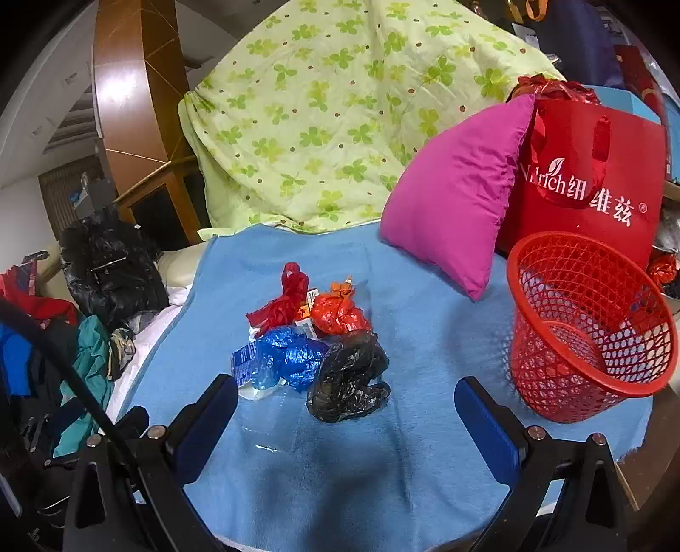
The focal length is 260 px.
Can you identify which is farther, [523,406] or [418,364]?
[418,364]

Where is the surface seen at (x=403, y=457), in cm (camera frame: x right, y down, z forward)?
(6.0, 16.0, 22.3)

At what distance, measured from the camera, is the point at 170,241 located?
0.980m

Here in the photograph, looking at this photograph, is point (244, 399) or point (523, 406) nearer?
point (523, 406)

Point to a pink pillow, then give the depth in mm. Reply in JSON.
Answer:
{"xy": [459, 199], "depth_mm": 375}

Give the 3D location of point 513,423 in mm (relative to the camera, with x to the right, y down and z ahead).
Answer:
(56, 41, 66)

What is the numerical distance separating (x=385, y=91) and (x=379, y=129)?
0.580 ft

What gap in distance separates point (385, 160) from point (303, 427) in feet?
3.145

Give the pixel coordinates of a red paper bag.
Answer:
[595, 182]

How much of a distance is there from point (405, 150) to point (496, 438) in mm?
986

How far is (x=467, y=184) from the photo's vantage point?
0.364 m

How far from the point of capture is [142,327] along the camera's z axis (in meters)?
0.615

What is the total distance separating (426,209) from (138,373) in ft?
2.208

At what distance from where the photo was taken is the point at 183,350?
0.466m

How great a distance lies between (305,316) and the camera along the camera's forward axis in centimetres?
37.4

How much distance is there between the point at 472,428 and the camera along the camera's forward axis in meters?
0.085

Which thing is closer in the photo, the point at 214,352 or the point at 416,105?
the point at 214,352

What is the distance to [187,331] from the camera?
0.522 m

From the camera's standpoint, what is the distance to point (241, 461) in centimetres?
24.9

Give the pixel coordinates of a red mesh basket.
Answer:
(590, 327)
